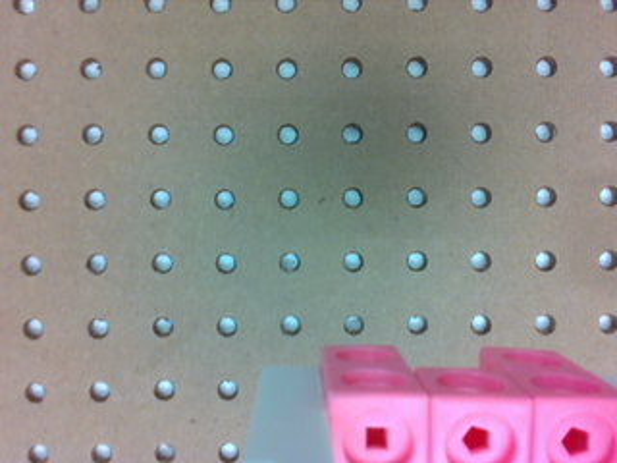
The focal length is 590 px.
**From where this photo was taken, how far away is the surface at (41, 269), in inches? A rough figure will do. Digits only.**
9

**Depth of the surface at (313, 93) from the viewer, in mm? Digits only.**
232

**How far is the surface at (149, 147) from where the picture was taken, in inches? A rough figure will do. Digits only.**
9

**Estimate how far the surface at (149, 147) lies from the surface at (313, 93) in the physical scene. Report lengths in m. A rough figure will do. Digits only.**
0.07

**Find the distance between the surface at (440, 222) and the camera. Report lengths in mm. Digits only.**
235

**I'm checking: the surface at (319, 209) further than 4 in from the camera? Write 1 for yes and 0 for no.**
1

